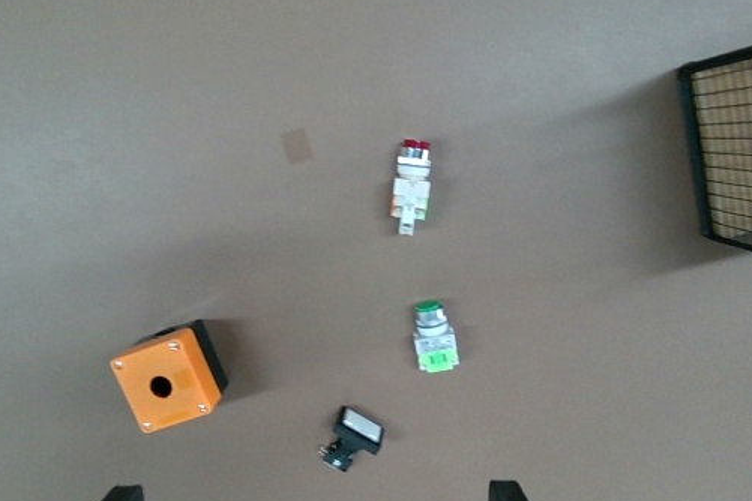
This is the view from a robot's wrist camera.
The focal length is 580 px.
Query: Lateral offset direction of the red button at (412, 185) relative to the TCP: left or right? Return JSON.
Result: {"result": "right"}
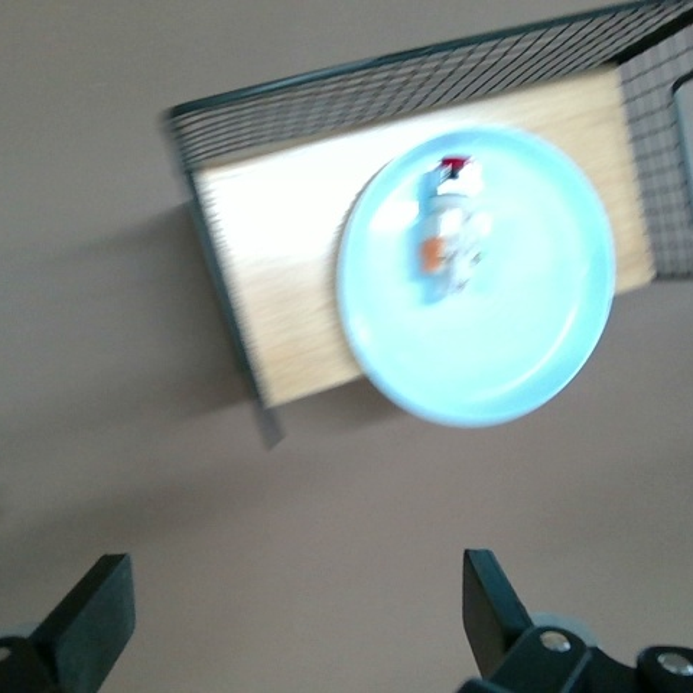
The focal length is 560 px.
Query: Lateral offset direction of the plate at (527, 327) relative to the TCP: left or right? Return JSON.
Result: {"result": "right"}
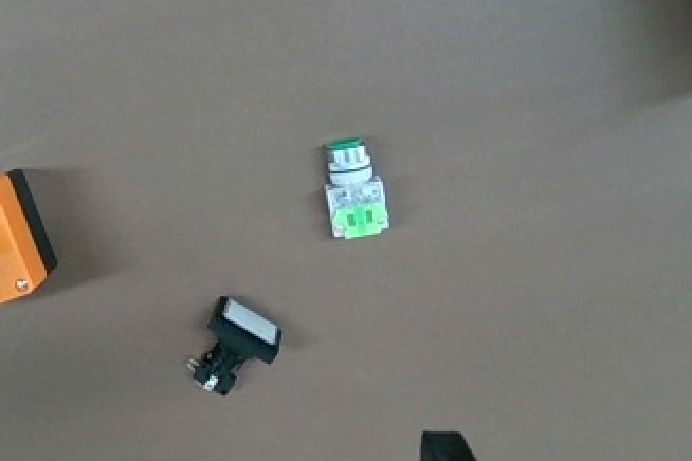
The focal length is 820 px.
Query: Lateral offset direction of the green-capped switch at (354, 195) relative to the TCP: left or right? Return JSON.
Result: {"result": "right"}
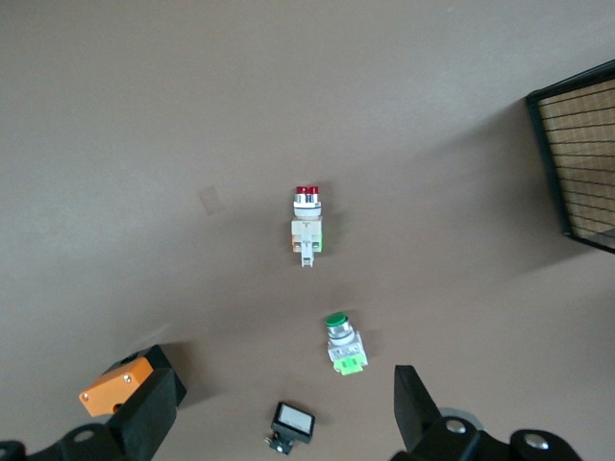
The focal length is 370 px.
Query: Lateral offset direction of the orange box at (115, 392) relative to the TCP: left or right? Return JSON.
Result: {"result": "left"}
